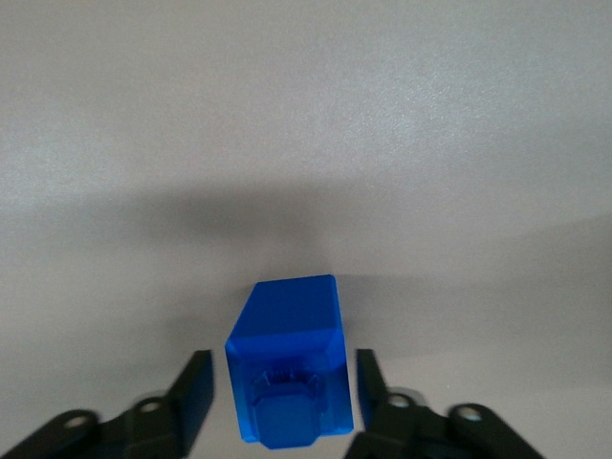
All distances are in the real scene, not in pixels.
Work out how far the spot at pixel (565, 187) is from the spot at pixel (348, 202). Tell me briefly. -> ~11.5 cm
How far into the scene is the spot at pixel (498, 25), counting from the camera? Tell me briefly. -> 18.0 cm.
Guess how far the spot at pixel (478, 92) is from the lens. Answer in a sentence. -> I'd say 18.5 cm.
